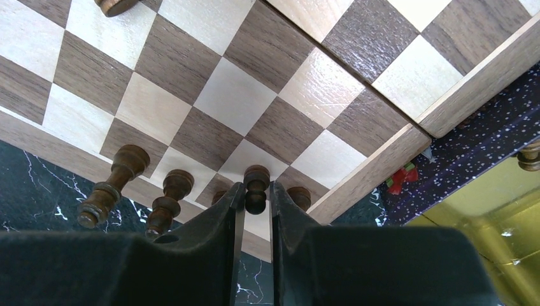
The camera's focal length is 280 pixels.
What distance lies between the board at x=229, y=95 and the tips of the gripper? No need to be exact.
5 cm
